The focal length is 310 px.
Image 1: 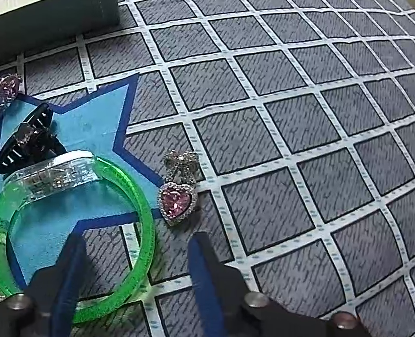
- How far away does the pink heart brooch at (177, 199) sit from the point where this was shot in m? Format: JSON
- {"estimate_m": 0.131}
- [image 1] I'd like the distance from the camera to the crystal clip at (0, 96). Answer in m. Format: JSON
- {"estimate_m": 0.143}
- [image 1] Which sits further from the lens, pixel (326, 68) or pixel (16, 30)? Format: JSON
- {"estimate": "pixel (326, 68)"}
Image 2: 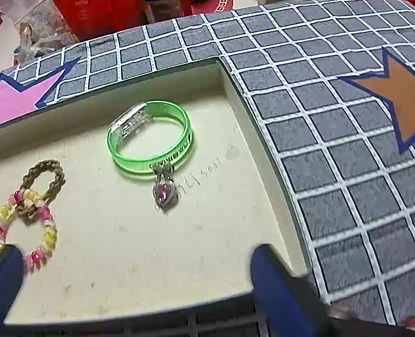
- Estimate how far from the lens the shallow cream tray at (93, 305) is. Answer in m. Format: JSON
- {"estimate_m": 0.188}
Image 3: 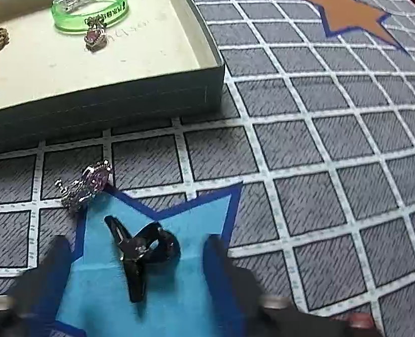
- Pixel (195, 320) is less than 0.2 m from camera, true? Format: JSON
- {"estimate": true}
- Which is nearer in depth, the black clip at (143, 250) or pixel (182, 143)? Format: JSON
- {"estimate": "black clip at (143, 250)"}
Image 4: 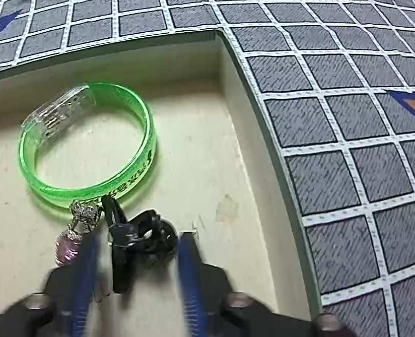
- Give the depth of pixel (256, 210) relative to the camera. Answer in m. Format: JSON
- {"estimate_m": 0.147}
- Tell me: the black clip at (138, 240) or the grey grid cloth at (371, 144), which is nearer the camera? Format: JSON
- {"estimate": "black clip"}
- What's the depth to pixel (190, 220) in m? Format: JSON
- {"estimate_m": 0.142}
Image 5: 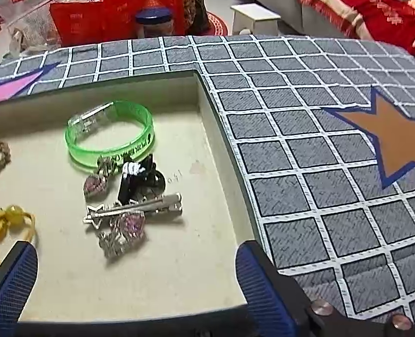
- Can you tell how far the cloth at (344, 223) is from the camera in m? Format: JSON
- {"estimate_m": 0.200}
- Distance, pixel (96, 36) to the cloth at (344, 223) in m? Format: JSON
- {"estimate_m": 0.662}
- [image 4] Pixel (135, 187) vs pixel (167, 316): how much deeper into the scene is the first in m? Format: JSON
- {"estimate_m": 0.029}
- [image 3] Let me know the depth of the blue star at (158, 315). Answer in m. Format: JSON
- {"estimate_m": 0.129}
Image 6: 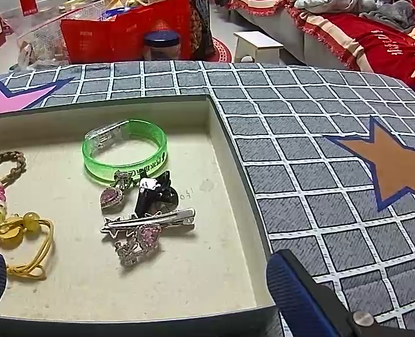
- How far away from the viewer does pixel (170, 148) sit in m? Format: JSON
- {"estimate_m": 0.280}
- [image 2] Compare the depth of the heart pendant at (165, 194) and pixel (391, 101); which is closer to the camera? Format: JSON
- {"estimate": "heart pendant at (165, 194)"}
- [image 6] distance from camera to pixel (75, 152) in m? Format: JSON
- {"estimate_m": 0.266}
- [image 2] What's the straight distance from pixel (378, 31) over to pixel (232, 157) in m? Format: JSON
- {"estimate_m": 0.293}
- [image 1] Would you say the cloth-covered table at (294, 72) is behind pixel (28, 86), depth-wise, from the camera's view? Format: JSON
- {"estimate": true}
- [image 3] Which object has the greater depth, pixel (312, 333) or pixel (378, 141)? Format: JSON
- {"estimate": "pixel (378, 141)"}
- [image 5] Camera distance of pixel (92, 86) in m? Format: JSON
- {"estimate_m": 0.259}
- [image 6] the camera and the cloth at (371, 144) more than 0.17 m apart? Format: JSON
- {"estimate": true}
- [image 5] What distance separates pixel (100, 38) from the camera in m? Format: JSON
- {"estimate_m": 0.646}
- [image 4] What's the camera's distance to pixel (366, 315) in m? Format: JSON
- {"estimate_m": 0.124}
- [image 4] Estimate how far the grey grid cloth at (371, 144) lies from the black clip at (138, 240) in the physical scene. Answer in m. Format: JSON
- {"estimate_m": 0.145}
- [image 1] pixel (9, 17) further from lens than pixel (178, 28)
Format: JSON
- {"estimate": false}
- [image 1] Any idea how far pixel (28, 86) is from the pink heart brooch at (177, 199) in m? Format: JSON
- {"estimate_m": 0.116}
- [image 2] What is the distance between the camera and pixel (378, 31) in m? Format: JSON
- {"estimate_m": 0.343}
